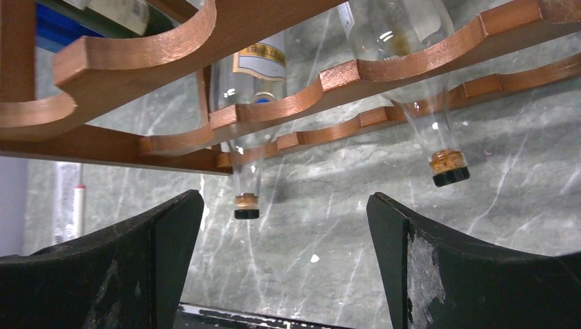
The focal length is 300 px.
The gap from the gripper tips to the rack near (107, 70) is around 101 millimeters.
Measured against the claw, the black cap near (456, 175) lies right.
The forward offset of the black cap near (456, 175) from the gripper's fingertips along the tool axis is 66 millimeters.
